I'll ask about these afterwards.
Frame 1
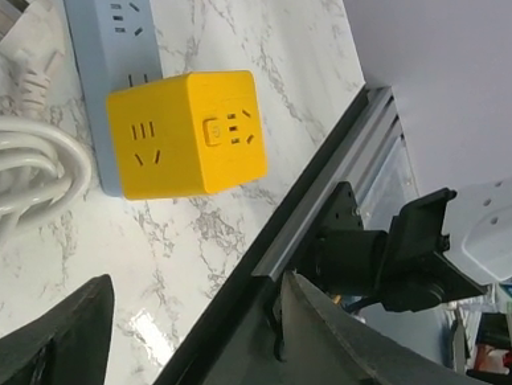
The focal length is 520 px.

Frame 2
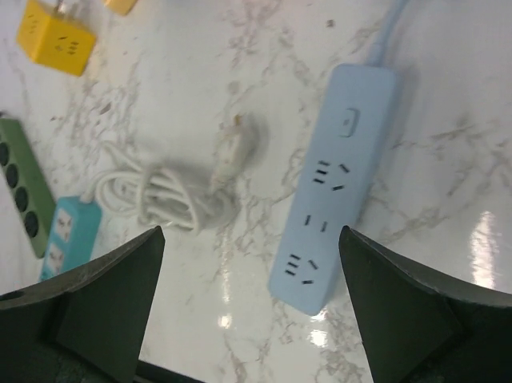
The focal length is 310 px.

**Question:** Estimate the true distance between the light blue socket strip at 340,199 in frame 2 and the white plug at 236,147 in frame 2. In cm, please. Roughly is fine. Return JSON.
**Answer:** {"result_cm": 9}

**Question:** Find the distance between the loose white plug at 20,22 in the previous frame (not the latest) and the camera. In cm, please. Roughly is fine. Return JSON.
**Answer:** {"result_cm": 23}

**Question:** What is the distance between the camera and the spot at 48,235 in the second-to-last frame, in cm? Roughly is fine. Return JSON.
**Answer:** {"result_cm": 27}

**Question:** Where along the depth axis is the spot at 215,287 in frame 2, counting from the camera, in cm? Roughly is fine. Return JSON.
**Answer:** {"result_cm": 30}

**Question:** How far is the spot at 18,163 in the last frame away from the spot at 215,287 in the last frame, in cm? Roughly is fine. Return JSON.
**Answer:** {"result_cm": 37}

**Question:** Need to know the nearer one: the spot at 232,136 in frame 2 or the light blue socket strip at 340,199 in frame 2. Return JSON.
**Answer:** {"result": "light blue socket strip at 340,199 in frame 2"}

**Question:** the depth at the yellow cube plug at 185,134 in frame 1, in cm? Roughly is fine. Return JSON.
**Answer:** {"result_cm": 25}

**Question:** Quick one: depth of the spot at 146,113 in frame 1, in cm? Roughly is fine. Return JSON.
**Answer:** {"result_cm": 26}

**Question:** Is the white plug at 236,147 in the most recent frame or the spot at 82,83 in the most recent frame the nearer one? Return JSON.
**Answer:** {"result": "white plug at 236,147 in the most recent frame"}

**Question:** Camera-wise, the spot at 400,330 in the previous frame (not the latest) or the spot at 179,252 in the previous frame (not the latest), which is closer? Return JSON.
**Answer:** {"result": "spot at 179,252 in the previous frame (not the latest)"}

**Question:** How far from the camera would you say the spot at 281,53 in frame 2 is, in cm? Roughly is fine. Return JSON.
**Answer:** {"result_cm": 26}

